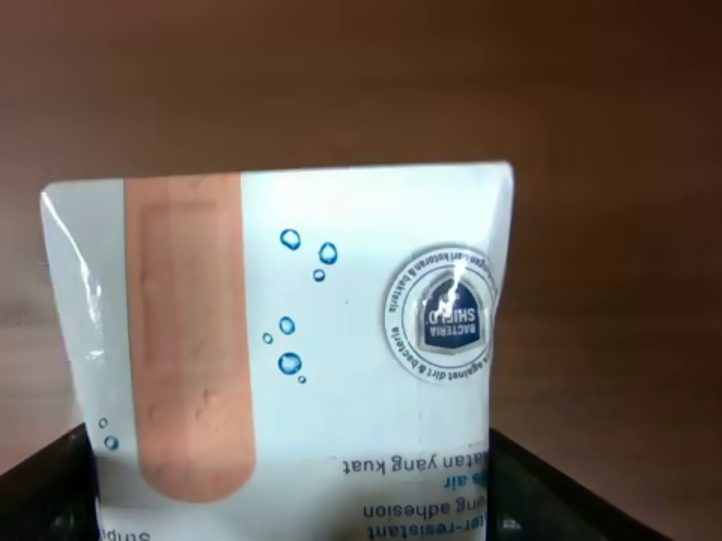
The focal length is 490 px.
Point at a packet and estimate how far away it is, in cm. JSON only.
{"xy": [279, 293], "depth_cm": 8.2}
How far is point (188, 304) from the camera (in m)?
0.082
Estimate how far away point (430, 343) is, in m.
0.081
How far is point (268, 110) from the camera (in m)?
0.272
